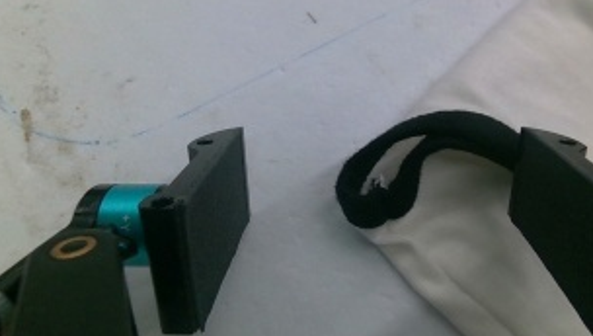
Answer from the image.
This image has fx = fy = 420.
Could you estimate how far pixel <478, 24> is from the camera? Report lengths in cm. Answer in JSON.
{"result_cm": 14.2}
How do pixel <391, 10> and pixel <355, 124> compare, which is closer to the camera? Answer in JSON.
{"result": "pixel <355, 124>"}
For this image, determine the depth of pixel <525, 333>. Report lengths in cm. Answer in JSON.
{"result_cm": 9.4}
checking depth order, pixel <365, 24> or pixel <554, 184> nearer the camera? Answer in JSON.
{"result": "pixel <554, 184>"}
